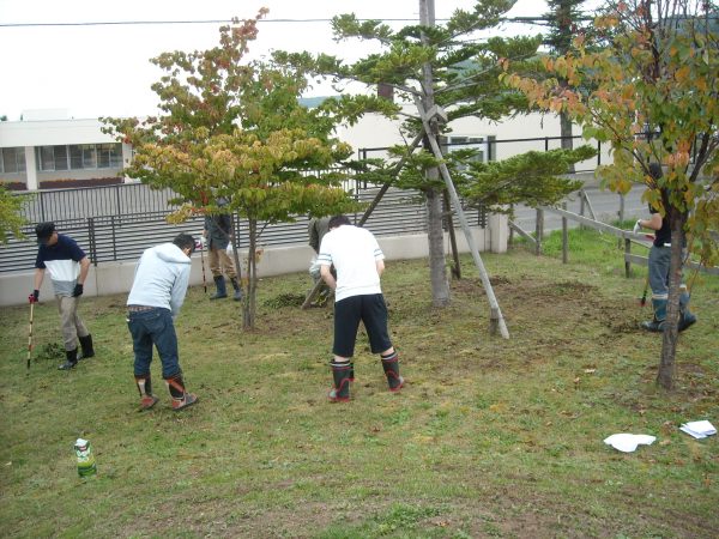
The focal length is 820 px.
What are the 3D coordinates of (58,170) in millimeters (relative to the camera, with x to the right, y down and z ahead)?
(-16388, -5376, 44625)

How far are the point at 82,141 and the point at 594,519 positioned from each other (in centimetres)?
4154

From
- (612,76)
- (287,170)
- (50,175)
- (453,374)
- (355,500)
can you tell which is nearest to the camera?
(355,500)

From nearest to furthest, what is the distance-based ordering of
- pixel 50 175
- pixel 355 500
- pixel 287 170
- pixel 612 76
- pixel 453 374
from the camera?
1. pixel 355 500
2. pixel 612 76
3. pixel 453 374
4. pixel 287 170
5. pixel 50 175

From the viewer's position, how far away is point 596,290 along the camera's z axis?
1250cm

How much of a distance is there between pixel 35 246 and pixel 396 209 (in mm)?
7007

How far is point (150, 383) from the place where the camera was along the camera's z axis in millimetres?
8164

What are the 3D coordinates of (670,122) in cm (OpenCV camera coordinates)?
(251, -118, 662)

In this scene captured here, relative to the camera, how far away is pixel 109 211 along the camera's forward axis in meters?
22.7

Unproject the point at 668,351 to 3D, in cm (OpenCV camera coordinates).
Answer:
(280, 75, 745)

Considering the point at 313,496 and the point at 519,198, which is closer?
the point at 313,496

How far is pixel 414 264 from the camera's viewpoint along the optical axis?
1589cm

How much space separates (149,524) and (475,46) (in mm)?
7723

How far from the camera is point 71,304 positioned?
31.9 feet

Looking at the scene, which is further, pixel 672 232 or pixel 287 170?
pixel 287 170

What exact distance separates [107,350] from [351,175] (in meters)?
4.05

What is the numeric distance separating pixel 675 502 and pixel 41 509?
14.4 ft

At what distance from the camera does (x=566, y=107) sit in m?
6.87

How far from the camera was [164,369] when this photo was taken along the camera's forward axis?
309 inches

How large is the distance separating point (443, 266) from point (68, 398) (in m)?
5.29

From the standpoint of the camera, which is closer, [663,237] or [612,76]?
[612,76]

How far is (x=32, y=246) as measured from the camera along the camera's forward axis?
14672mm

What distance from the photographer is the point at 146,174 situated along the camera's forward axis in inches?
425
